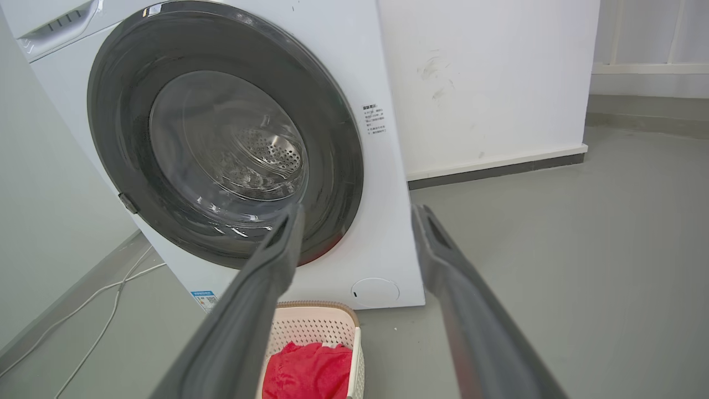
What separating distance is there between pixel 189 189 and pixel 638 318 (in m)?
0.981

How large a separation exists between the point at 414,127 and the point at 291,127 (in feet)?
2.115

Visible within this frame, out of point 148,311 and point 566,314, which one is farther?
point 148,311

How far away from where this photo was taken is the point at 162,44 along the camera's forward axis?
375 millimetres

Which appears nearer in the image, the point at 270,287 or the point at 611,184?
the point at 270,287

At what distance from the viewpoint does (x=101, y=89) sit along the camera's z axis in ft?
1.372

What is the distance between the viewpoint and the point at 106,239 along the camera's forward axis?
117.5 cm

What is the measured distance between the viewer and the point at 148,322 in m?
0.874

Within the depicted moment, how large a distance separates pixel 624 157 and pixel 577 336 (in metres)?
0.849

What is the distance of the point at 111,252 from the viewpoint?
1.188 meters

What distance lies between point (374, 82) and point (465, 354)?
0.396 metres

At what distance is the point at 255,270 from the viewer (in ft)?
0.271

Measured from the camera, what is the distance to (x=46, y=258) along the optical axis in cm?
95.1

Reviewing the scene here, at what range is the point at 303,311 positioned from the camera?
60.7 centimetres

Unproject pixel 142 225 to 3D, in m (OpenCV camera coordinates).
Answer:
(-0.471, 0.065, 0.604)

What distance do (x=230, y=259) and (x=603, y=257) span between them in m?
0.911

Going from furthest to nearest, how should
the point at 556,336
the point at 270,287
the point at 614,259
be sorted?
the point at 614,259 > the point at 556,336 > the point at 270,287

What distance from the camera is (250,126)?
49.6 centimetres

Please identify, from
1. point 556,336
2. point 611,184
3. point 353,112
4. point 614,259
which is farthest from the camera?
point 611,184

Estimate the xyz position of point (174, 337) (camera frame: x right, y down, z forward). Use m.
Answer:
(-0.531, 0.423, 0.796)

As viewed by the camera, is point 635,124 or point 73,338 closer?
point 73,338

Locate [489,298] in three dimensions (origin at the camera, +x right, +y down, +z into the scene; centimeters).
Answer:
(3.6, 2.7, 7.1)

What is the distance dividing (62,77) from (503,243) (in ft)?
3.502
